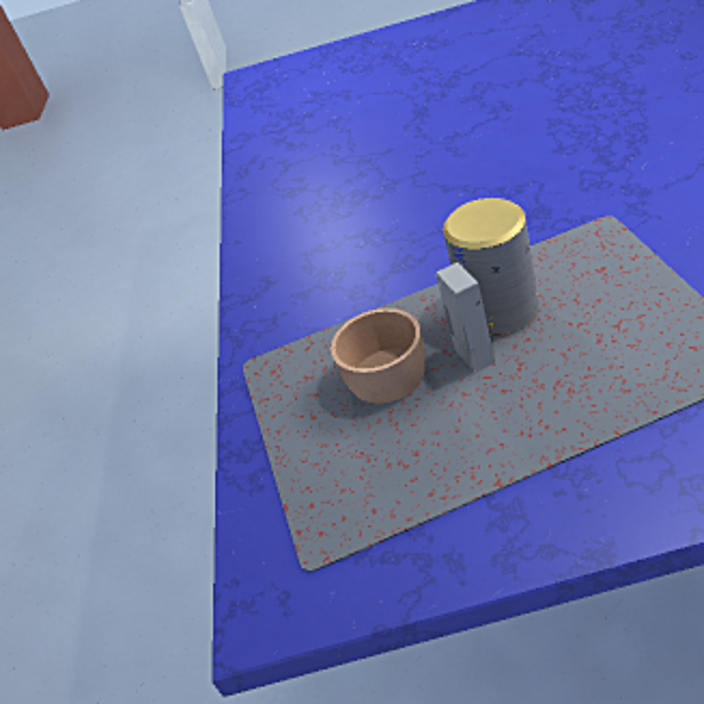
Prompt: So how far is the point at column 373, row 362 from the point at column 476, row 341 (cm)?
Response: 11.2

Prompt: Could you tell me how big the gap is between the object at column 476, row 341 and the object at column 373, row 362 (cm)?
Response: 2.6

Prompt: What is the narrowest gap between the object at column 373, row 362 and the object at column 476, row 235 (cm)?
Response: 5.0

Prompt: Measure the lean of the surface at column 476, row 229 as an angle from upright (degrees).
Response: 90

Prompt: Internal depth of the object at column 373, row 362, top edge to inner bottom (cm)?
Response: 4.3

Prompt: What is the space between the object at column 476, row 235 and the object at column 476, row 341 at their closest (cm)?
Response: 0.7

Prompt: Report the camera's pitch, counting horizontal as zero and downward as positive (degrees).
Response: 40

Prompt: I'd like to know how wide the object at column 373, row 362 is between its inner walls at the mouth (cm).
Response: 7.4

